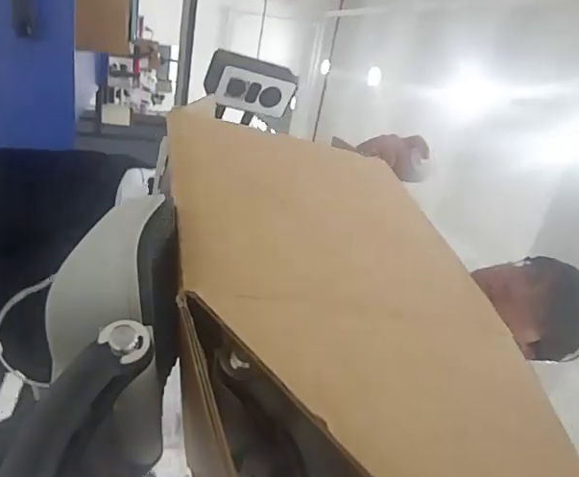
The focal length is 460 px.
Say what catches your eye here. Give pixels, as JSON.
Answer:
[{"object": "carton", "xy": [357, 353]}]

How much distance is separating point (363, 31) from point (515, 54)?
100.86 inches

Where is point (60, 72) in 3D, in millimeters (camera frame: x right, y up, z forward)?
(-269, 200, 504)

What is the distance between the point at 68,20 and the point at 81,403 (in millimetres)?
544

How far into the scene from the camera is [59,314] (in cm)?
10.0

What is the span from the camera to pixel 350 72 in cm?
806.9

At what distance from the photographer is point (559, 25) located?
566.2cm

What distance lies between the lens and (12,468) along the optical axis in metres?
0.062

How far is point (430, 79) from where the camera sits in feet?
22.839

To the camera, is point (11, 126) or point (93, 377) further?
point (11, 126)

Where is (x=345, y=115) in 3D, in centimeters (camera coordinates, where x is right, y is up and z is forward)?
(92.3, 208.5, 819.4)

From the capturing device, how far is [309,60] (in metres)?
7.891

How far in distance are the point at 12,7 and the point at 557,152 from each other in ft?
20.711

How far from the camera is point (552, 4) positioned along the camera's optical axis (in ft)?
18.760

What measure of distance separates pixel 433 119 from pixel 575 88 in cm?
174.7

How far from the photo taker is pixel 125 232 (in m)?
0.109
